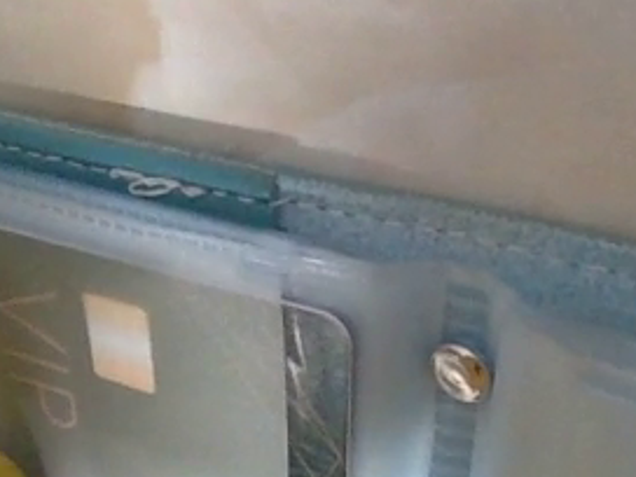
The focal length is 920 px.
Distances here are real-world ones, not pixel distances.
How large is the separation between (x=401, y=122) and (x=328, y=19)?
0.037 ft

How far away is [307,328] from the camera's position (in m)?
0.093

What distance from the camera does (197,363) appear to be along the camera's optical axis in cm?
10.1

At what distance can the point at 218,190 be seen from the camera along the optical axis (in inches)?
3.65

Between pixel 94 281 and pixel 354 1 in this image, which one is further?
pixel 94 281

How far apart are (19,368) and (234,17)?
5.5cm

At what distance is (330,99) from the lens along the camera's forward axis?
8.7 centimetres

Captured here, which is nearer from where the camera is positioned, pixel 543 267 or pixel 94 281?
pixel 543 267

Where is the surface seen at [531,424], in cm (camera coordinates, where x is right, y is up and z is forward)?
(2.0, -1.8, 8.6)

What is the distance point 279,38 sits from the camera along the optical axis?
8.7cm

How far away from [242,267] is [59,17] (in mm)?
33

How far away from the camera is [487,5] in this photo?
0.076m

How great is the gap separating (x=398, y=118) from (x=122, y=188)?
3.2cm

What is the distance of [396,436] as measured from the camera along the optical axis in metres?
0.094

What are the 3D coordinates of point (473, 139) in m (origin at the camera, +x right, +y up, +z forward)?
(0.014, 0.009, 0.081)

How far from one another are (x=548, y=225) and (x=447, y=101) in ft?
0.046

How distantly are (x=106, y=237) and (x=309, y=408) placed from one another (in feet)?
0.094

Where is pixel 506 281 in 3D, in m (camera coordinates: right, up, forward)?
(0.017, -0.004, 0.083)

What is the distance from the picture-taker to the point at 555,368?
0.272 feet

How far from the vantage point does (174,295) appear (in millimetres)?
99
